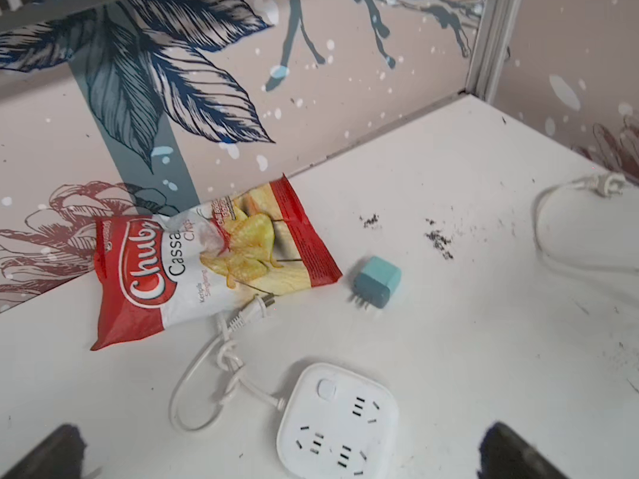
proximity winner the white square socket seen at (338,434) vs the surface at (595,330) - the white square socket seen at (338,434)
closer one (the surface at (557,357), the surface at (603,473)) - the surface at (603,473)
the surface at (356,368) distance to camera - 43.8 cm
